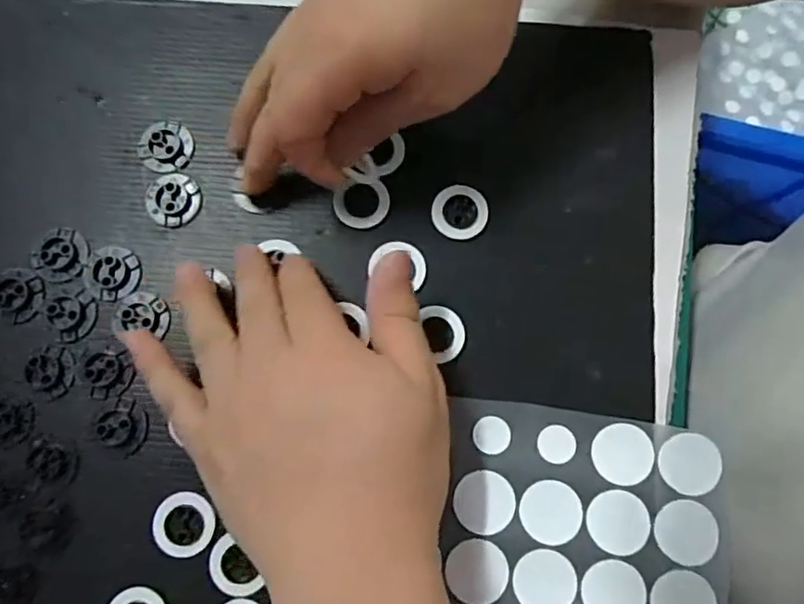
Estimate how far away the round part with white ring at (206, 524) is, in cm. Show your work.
Edge pixels: (183, 491), (183, 558)
Actual size ≈ 3.1 cm
Size in the image = 558 - 491 = 67 px
Focal length ≈ 580 px
Distance = focal length * actual size / size in the image = 580 * 3.1 / 67 = 26.8 cm
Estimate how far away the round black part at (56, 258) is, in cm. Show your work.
Edge pixels: (31, 255), (89, 255)
Actual size ≈ 3.0 cm
Size in the image = 89 - 31 = 58 px
Distance = focal length * actual size / size in the image = 580 * 3.0 / 58 = 30.0 cm
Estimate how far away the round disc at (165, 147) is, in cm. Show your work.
Edge pixels: (137, 147), (195, 147)
Actual size ≈ 3.1 cm
Size in the image = 195 - 137 = 58 px
Distance = focal length * actual size / size in the image = 580 * 3.1 / 58 = 31.0 cm
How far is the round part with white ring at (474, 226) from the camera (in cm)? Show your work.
Edge pixels: (430, 212), (489, 212)
Actual size ≈ 3.0 cm
Size in the image = 489 - 430 = 59 px
Distance = focal length * actual size / size in the image = 580 * 3.0 / 59 = 29.5 cm
